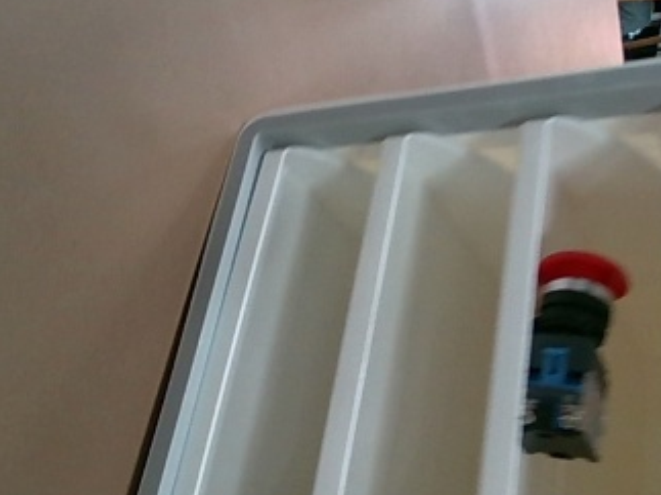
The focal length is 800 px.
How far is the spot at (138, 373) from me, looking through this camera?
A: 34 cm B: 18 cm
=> A
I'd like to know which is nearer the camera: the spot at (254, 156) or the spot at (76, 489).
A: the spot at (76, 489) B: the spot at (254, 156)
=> A
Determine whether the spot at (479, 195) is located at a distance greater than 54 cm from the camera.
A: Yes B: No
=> B
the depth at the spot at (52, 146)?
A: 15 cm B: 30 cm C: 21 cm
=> B
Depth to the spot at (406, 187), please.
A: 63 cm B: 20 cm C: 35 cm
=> C
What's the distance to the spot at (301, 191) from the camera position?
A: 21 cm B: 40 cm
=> B
